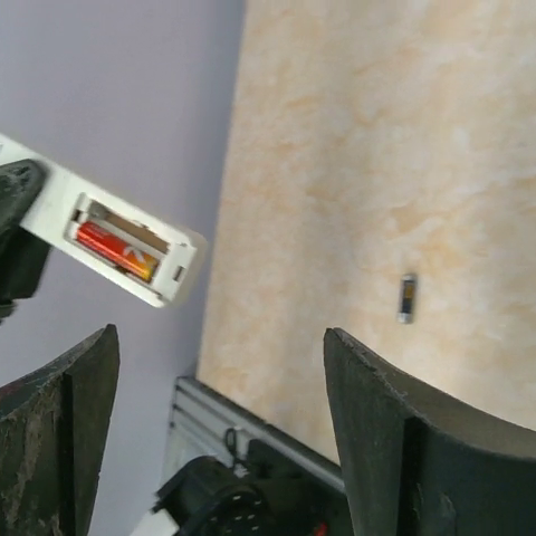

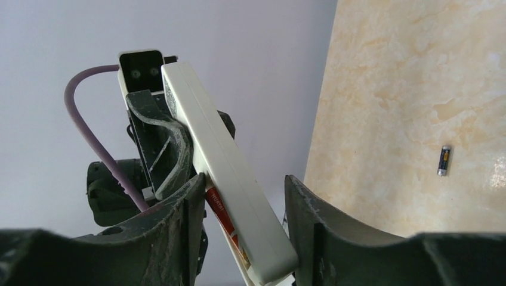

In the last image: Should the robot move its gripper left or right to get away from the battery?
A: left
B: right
A
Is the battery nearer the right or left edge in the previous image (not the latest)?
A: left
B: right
A
